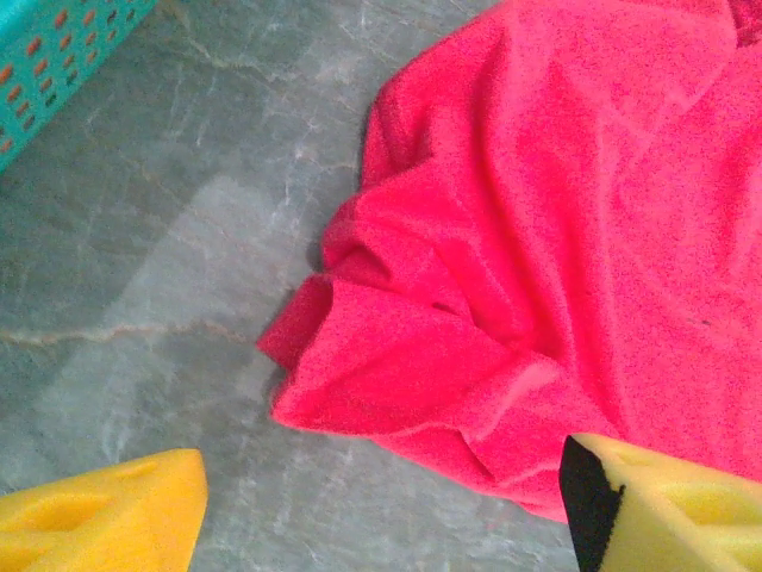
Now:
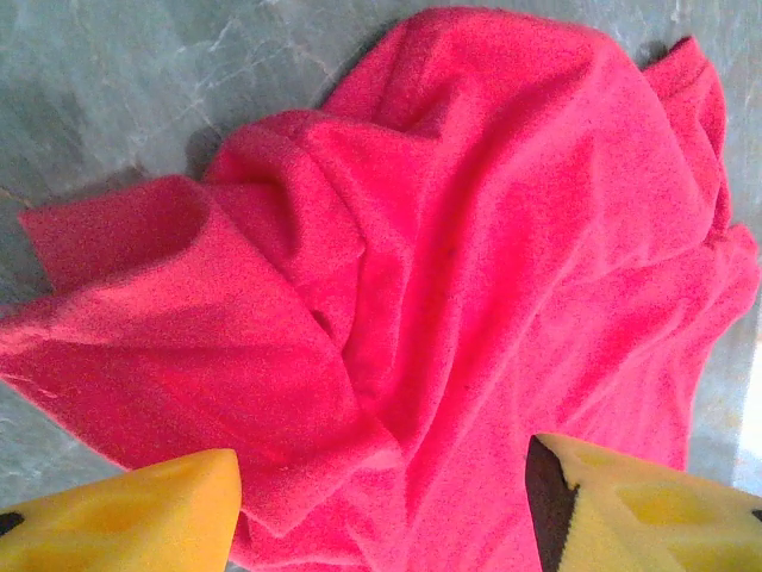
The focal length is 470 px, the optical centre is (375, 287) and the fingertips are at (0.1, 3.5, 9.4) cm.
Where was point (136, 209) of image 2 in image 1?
[301, 306]
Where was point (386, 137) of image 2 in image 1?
[402, 177]
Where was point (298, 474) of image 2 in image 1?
[473, 399]
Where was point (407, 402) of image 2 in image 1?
[546, 328]
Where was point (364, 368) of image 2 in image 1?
[495, 321]
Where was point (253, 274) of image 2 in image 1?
[374, 302]
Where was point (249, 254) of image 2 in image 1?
[366, 292]
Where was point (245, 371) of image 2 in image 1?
[411, 359]
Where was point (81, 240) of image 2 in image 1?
[287, 338]
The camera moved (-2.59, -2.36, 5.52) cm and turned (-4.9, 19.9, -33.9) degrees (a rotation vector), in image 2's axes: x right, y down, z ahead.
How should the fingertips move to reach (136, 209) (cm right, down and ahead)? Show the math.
In image 1: (301, 306)
Lens distortion: small
With the camera's turn undone = (301, 306) rotated by (4.9, -19.9, 33.9) degrees = (141, 166)
Parallax in y = 166 - 209 = -43 px
Pixels from centre = 166 - 287 = -121 px
Depth = (focal length * move down - pixels from centre * move ahead) / parallax = (470 * (-2.36) - (-121) * 5.52) / (-43) = (-1109.2 - (-667.92)) / (-43) = -441.28 / (-43) = 10.3 cm
Right of the camera = (x - centre x) * depth / focal length = (136 - 375) * 10.3 / 470 = -5.2 cm
Down from the camera = (y - centre y) * depth / focal length = (209 - 287) * 10.3 / 470 = -1.7 cm
From the fingertips = (right, down, depth) - fingertips = (-5.2, -1.7, 10.3) - (0.1, 3.5, 9.4) = (-5.3, -5.2, 0.9) cm
Between the fingers? no
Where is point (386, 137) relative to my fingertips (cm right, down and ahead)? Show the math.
In image 1: (402, 177)
Lens distortion: small
With the camera's turn undone = (402, 177) rotated by (4.9, -19.9, 33.9) degrees = (316, 121)
Parallax in x = 316 - 386 = -70 px
Pixels from centre = 316 - 375 = -59 px
Depth = (focal length * move right - pixels from centre * move ahead) / parallax = (470 * (-2.59) - (-59) * 5.52) / (-70) = (-1217.3 - (-325.68)) / (-70) = -891.62 / (-70) = 12.7 cm
Right of the camera = (x - centre x) * depth / focal length = (386 - 375) * 12.7 / 470 = 0.3 cm
Down from the camera = (y - centre y) * depth / focal length = (137 - 287) * 12.7 / 470 = -4.1 cm
From the fingertips = (right, down, depth) - fingertips = (0.3, -4.1, 12.7) - (0.1, 3.5, 9.4) = (0.2, -7.6, 3.3) cm
Between the fingers? no
